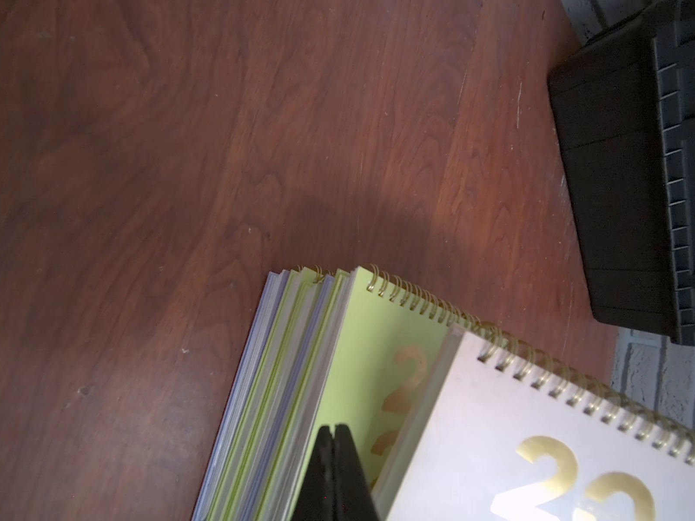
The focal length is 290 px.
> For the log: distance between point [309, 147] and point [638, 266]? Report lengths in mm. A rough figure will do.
Just about 486 mm.
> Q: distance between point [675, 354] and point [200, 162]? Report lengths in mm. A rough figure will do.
About 845 mm apart.
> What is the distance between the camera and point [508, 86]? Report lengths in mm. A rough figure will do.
Somewhere near 342 mm.
